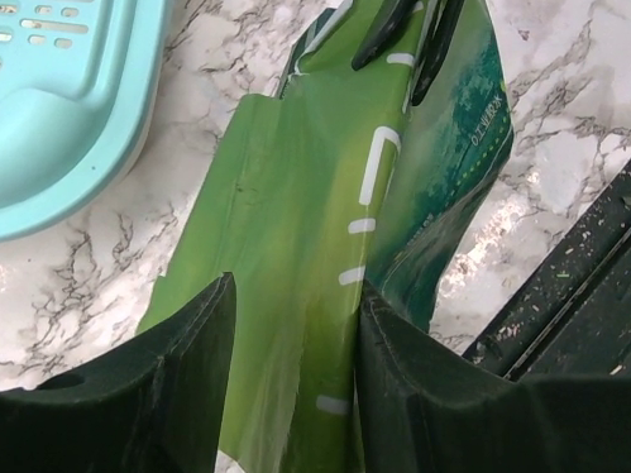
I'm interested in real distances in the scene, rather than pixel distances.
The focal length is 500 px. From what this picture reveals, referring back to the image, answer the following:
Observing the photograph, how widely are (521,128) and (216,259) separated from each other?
0.242 m

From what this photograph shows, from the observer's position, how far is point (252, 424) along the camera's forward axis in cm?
14.0

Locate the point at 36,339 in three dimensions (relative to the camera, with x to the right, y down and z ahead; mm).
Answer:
(-172, 63, 303)

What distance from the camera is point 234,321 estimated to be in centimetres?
13.9

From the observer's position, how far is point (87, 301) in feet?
1.003

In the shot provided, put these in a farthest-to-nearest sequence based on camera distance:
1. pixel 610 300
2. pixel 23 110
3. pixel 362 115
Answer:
pixel 610 300 → pixel 23 110 → pixel 362 115

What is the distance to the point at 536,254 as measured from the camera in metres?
0.320

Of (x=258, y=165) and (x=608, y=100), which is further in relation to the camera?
(x=608, y=100)

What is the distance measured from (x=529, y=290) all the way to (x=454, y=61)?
200 millimetres

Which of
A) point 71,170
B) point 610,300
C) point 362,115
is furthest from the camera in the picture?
point 610,300

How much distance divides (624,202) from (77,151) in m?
0.329

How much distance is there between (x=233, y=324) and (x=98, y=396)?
71 mm

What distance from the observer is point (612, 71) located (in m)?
0.332

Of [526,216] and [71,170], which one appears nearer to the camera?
[71,170]

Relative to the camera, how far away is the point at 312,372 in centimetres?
12.4

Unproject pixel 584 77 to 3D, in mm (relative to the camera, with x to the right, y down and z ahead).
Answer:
(182, -107, 331)

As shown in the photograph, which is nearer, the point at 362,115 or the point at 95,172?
the point at 362,115

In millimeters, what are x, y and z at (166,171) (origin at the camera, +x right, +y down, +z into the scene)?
(-95, -42, 314)

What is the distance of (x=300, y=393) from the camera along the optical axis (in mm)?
124

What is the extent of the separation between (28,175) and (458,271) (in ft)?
0.803

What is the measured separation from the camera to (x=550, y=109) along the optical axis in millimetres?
328

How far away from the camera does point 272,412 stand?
0.134 metres

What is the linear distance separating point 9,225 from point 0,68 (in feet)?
0.223
